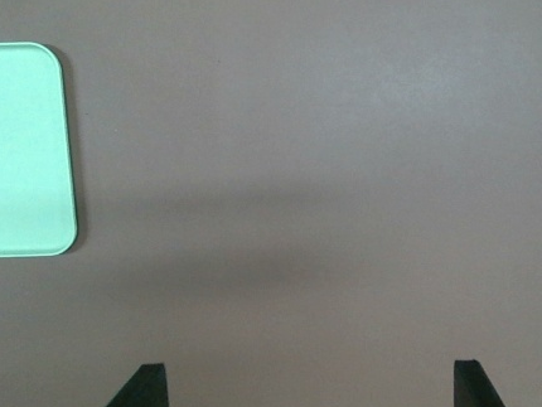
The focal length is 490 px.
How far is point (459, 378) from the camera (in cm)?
14.0
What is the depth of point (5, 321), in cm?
64.0
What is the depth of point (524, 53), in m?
0.608
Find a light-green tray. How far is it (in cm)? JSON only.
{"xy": [5, 192], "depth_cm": 61.3}
